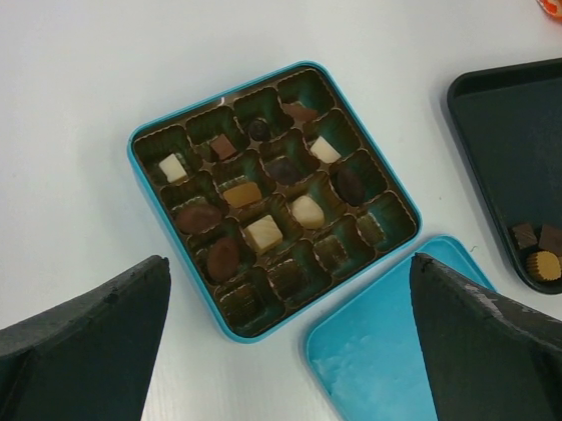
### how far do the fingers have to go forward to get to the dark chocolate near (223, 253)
approx. 11.0 centimetres

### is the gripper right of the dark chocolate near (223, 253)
yes

